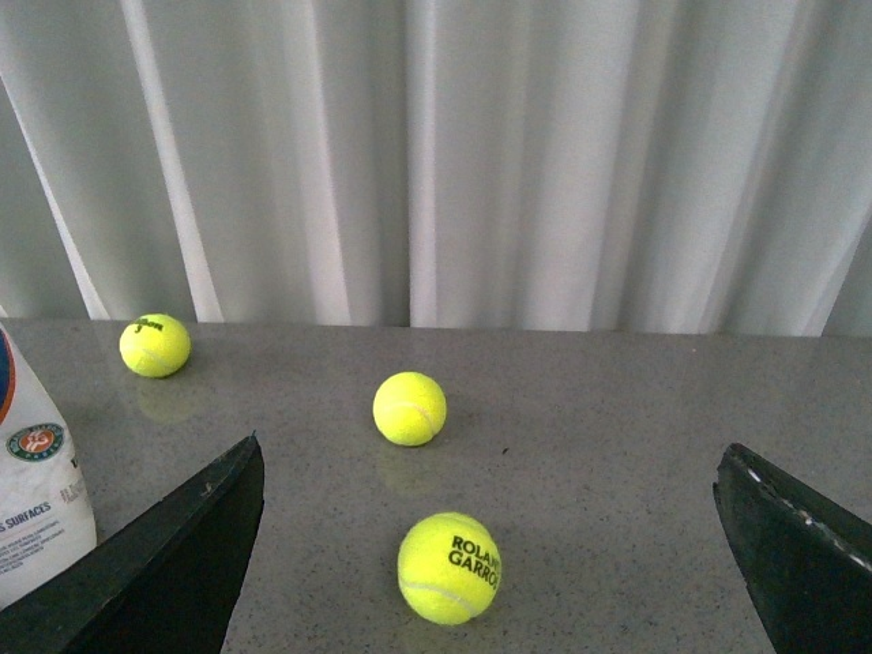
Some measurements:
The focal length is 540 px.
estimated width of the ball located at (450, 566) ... 6.6cm
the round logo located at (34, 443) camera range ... 32.4cm
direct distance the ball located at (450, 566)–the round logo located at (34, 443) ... 26.2cm
